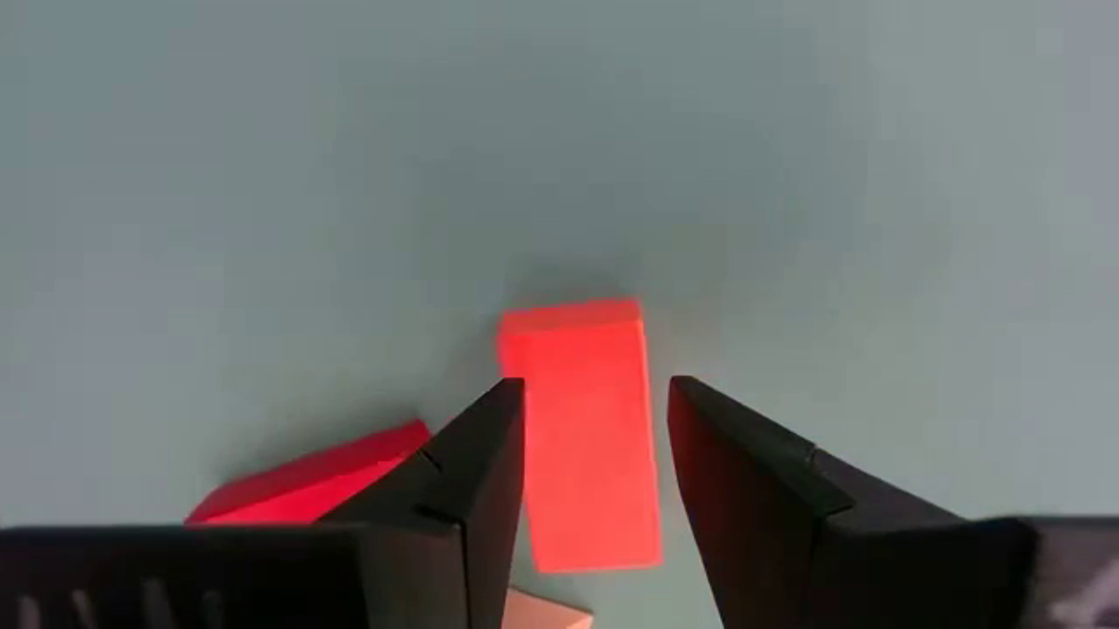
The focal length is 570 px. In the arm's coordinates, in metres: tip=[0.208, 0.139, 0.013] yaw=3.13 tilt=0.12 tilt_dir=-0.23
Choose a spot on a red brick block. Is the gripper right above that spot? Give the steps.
Red brick block: pixel (577, 430)
Going straight down, the gripper lands at: (610, 384)
Error right in the picture ≈ -0.006 m
Error up in the picture ≈ -0.011 m
Picture right, in the arm's axes = (cos(yaw), sin(yaw)) = (cos(3.13), sin(3.13)) = (-1.000, 0.012)
Picture up, in the arm's axes = (-sin(yaw), cos(yaw)) = (-0.012, -1.000)
Move = error right × picture right + error up × picture up = -0.006 × (-1.000, 0.012) + (-0.011) × (-0.012, -1.000) = (0.006, 0.011) m
New position = tip + move = (0.208, 0.139) + (0.006, 0.011) = (0.214, 0.150) m
Distance to move = √(0.006² + 0.011²) = 0.013 m
Lined up (within 0.02 m)? 0.013 < 0.02, so yes
